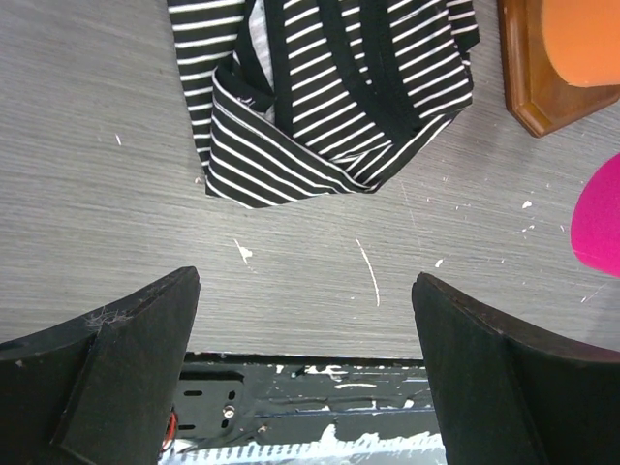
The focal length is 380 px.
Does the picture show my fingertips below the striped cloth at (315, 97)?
yes
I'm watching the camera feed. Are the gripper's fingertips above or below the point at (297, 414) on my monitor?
above
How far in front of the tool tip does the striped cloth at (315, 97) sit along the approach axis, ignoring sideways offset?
155 millimetres
